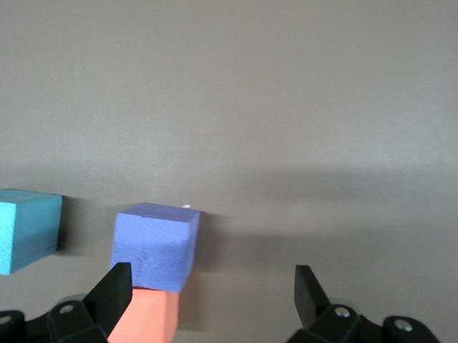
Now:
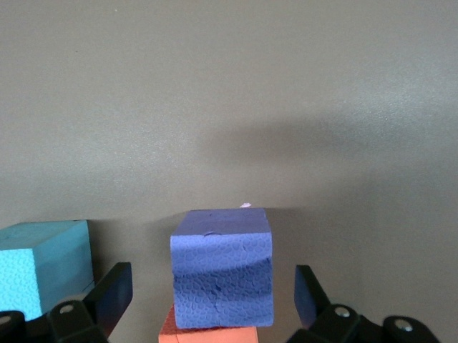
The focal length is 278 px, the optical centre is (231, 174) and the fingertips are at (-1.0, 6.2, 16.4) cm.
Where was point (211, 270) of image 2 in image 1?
[141, 243]
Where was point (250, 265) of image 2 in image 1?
[169, 244]
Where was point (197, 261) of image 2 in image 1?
[132, 235]
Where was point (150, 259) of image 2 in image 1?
[106, 235]
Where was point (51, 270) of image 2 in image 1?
[26, 224]
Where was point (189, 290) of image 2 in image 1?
[124, 255]
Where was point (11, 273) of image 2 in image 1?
out of view
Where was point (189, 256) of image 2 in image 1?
[128, 229]
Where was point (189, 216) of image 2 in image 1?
[141, 206]
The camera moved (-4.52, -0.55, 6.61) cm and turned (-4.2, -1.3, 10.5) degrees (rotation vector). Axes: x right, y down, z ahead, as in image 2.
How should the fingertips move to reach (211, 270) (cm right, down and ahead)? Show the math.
Same point in image 1: (141, 243)
Lens distortion: small
With the camera's turn undone = (141, 243) rotated by (4.2, 1.3, -10.5) degrees = (161, 236)
Disparity in x = 161 - 211 = -50 px
Pixels from centre = 161 - 231 = -70 px
Depth = (focal length · move right - pixels from centre · move ahead) / disparity = (278 · (-4.52) - (-70) · 6.61) / (-50) = (-1256.56 - (-462.7)) / (-50) = -793.86 / (-50) = 15.9 cm
Right of the camera = (x - centre x) · depth / focal length = (211 - 231) · 15.9 / 278 = -1.1 cm
Down from the camera = (y - centre y) · depth / focal length = (270 - 174) · 15.9 / 278 = 5.5 cm
Offset = (right, down, depth) - fingertips = (-1.1, 5.5, 15.9) - (-1.0, 6.2, 16.4) = (-0.1, -0.7, -0.5) cm
Would closing now pinch that exact spot? yes
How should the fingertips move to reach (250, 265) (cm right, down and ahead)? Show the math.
Same point in image 1: (169, 244)
Lens distortion: small
With the camera's turn undone = (169, 244) rotated by (4.2, 1.3, -10.5) degrees = (188, 232)
Disparity in x = 188 - 250 = -62 px
Pixels from centre = 188 - 231 = -43 px
Depth = (focal length · move right - pixels from centre · move ahead) / disparity = (278 · (-4.52) - (-43) · 6.61) / (-62) = (-1256.56 - (-284.23)) / (-62) = -972.33 / (-62) = 15.7 cm
Right of the camera = (x - centre x) · depth / focal length = (250 - 231) · 15.7 / 278 = 1.1 cm
Down from the camera = (y - centre y) · depth / focal length = (265 - 174) · 15.7 / 278 = 5.1 cm
Offset = (right, down, depth) - fingertips = (1.1, 5.1, 15.7) - (-1.0, 6.2, 16.4) = (2.1, -1.1, -0.7) cm
Would closing now pinch that exact spot? maybe
